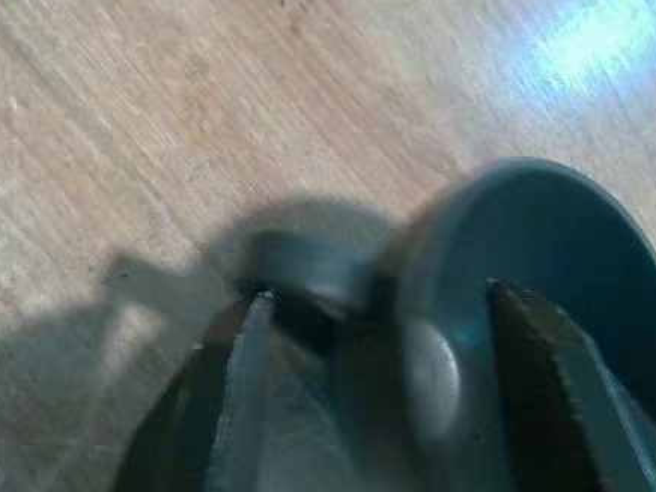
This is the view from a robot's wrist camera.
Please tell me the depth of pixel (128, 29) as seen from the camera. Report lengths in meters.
0.154 m
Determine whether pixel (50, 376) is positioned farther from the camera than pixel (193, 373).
yes
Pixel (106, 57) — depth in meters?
0.150 m
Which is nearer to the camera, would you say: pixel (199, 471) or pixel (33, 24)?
pixel (199, 471)
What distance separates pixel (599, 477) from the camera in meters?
0.067 m
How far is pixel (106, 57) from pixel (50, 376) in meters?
0.077 m
